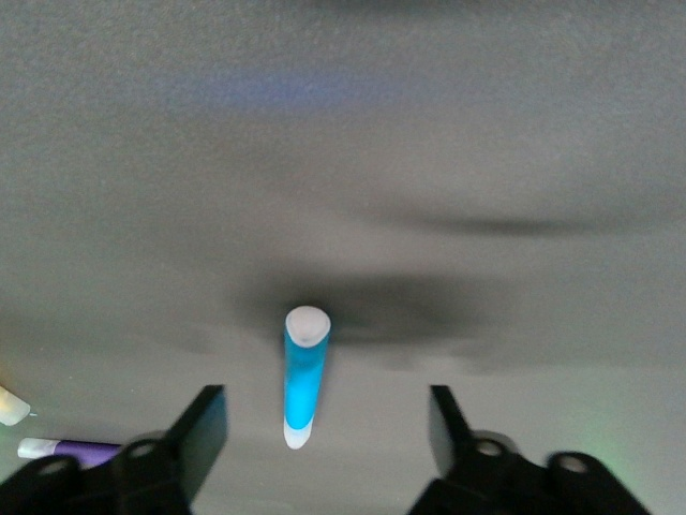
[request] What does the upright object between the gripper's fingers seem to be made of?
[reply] It seems to be made of plastic.
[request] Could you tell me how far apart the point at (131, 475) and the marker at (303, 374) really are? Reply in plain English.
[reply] In the real scene, the point at (131, 475) and the marker at (303, 374) are separated by 68 millimetres, point to point.
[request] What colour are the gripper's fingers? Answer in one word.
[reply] Black
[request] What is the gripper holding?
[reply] The gripper isn't holding anything.
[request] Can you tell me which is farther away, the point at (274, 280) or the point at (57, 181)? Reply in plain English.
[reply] Measured from the camera, the farther of the point at (274, 280) and the point at (57, 181) is the point at (274, 280).
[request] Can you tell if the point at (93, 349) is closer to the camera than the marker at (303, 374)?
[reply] No.
